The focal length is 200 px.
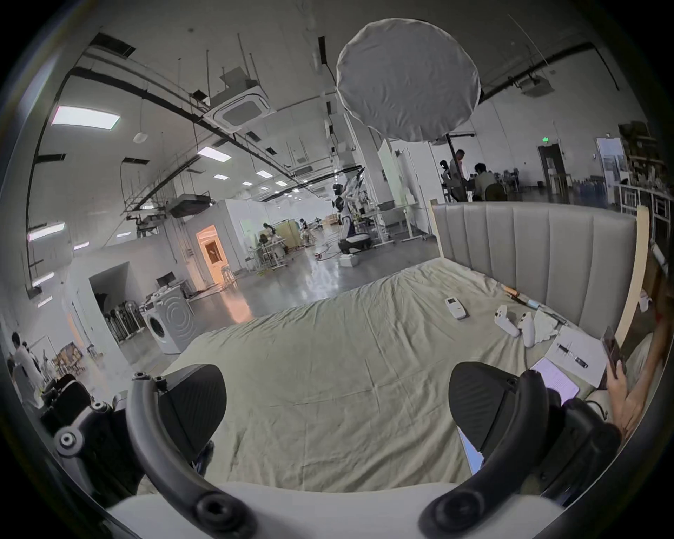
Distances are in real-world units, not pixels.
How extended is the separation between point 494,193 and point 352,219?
9.575ft

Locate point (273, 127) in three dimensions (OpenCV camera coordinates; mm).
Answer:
(-2377, -5285, 5925)

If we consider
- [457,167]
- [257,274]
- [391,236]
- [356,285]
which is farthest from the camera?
[257,274]

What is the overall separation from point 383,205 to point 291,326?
3382mm

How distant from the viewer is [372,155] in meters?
5.355

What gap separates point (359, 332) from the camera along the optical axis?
2.595 ft

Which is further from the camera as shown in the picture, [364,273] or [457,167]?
[364,273]

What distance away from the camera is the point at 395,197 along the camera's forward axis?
4152 millimetres

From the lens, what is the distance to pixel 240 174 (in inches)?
269.82

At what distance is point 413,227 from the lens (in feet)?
15.317

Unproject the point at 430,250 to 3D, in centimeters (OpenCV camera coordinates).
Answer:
(145.1, -29.4, 287.0)

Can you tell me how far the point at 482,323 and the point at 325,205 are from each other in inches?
292.12

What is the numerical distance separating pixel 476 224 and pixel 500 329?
0.488 meters

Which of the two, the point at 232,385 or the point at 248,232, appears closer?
the point at 232,385

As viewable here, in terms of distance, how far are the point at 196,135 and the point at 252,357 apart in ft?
21.872

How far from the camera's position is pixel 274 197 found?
7135 mm

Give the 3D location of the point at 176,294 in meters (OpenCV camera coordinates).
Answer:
(-2.343, 0.369, 2.279)

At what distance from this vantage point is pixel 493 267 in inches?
27.93

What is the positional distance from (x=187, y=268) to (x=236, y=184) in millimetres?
3850

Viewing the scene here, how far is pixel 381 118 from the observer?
3.314 ft

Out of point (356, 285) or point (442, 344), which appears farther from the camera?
point (356, 285)

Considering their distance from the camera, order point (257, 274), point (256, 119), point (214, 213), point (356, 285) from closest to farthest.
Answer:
point (356, 285), point (256, 119), point (257, 274), point (214, 213)

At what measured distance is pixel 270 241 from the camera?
21.197 feet
